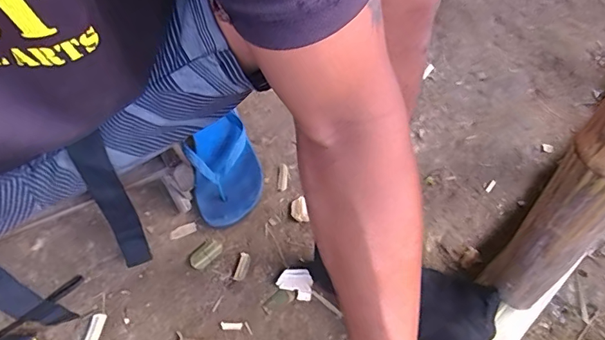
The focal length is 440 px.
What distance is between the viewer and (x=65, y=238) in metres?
0.640

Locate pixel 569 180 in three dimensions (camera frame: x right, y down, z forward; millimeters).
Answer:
(205, 8, 337)

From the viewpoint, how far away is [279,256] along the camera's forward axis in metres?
0.616

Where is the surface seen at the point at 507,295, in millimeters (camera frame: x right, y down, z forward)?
(224, 137, 485)

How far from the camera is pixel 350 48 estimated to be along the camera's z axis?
0.754 feet

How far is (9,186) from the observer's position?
1.328 feet

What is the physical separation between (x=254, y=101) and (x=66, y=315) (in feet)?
1.351

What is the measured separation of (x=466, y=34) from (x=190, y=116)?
67.2 centimetres

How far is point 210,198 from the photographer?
646 millimetres

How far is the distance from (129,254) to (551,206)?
47.5cm

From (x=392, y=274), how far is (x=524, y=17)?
2.609ft

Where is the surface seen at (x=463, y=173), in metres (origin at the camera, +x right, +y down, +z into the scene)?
(0.244, 0.004, 0.667)

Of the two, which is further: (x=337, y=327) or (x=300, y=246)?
(x=300, y=246)

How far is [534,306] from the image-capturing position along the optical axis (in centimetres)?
50.3

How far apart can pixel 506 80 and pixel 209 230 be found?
1.931 ft

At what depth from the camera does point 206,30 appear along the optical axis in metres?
0.319

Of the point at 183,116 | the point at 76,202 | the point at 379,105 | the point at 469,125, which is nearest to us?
the point at 379,105

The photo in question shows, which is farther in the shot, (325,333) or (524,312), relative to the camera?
(325,333)

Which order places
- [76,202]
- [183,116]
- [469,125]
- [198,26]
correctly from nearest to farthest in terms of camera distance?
[198,26] < [183,116] < [76,202] < [469,125]

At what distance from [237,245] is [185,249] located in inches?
2.89

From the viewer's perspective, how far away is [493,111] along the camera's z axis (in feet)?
2.406

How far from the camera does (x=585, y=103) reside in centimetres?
77.3

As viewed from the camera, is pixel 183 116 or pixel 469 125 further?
pixel 469 125
